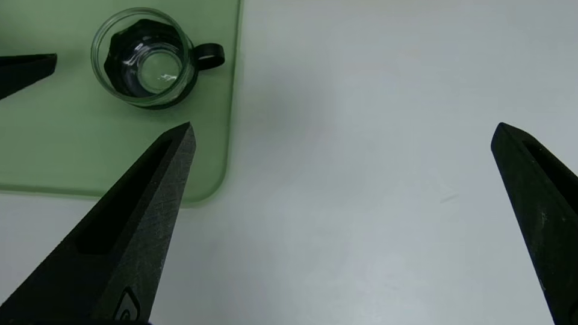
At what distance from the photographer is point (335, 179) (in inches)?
13.77

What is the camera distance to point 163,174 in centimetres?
9.5

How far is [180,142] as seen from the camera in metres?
0.107

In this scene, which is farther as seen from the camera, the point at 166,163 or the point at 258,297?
the point at 258,297

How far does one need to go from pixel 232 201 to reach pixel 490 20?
0.297 meters

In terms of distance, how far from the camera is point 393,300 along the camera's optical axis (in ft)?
1.119

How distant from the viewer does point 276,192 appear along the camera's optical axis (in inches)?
13.75

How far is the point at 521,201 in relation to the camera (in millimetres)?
98

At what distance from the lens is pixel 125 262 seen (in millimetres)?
74

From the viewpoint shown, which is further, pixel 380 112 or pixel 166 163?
pixel 380 112

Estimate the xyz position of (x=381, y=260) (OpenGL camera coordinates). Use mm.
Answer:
(82, -87, -344)

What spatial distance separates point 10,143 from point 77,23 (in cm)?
12.2

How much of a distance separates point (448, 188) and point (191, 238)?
9.22 inches

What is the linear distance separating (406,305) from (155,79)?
0.301 metres

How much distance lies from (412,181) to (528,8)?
0.206 meters

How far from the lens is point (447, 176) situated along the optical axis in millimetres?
349

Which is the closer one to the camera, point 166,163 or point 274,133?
point 166,163

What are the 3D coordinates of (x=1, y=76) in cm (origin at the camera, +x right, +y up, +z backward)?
(-16.7, 5.0, -23.3)

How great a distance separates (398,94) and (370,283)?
0.172 metres

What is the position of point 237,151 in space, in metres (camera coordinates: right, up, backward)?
(-0.046, 0.010, -0.352)

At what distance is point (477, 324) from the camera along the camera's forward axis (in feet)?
1.110
